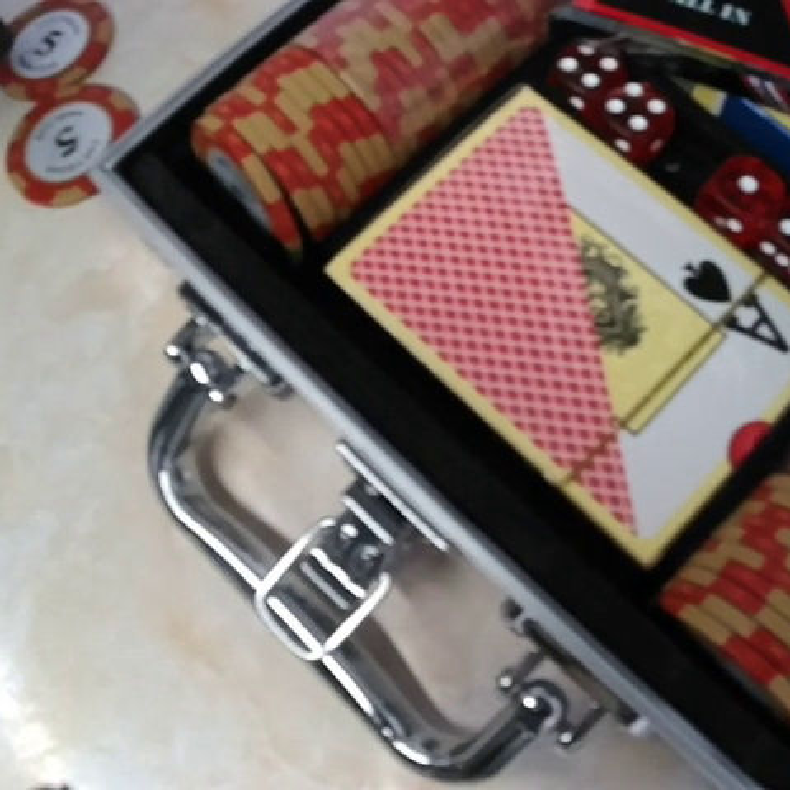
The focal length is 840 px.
Lengthwise, the red-backed card deck at pixel (591, 319) comes in at around 90 millimeters.
The z-distance from the camera to the metal handle at pixel (357, 658) is 167 millimeters.
As the crow flies, the metal handle at pixel (357, 658) to the red-backed card deck at pixel (591, 319) is 84 millimeters.
